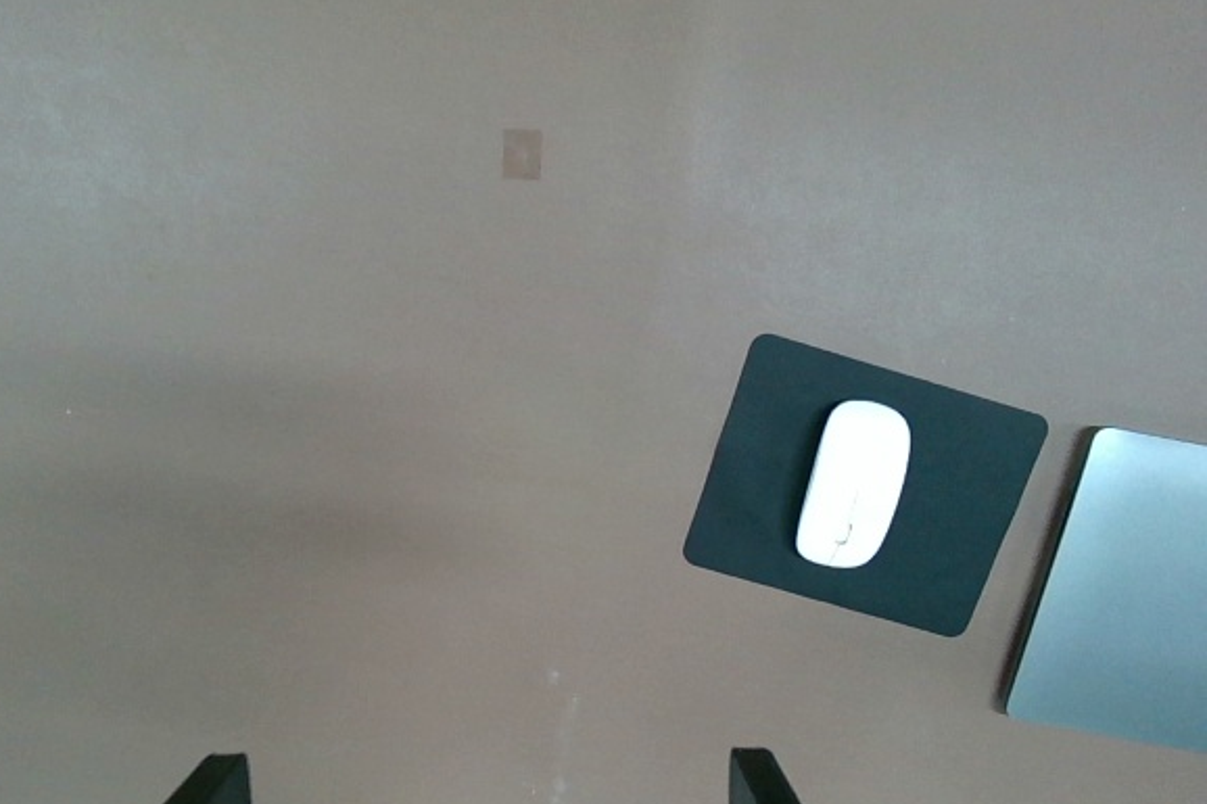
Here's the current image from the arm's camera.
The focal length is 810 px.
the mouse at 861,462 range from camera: 20 in
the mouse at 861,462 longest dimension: 4 in
